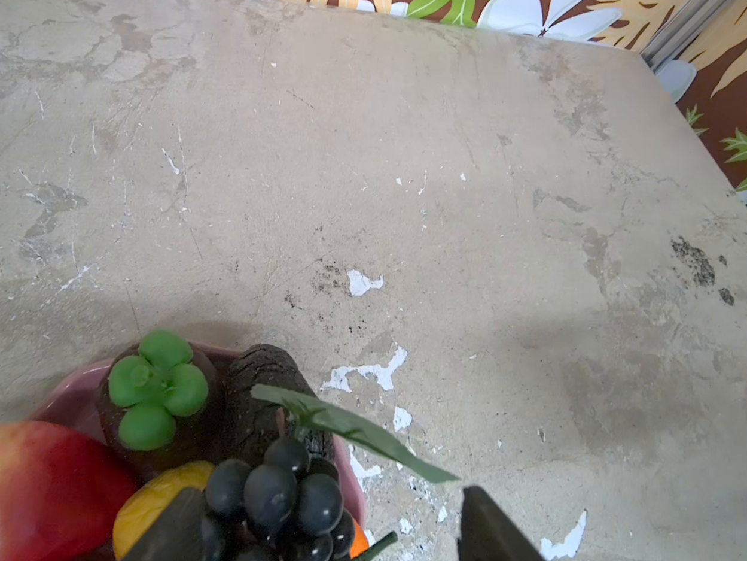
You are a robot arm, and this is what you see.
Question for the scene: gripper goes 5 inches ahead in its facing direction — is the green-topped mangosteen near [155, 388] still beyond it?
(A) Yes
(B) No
B
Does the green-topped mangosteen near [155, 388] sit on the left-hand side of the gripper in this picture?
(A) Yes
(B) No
A
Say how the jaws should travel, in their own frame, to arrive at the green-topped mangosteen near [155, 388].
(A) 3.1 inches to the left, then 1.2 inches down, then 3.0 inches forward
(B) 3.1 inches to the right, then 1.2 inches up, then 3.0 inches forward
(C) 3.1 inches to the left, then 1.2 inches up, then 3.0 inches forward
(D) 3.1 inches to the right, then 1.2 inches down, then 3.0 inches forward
A
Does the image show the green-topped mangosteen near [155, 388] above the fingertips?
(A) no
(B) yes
B
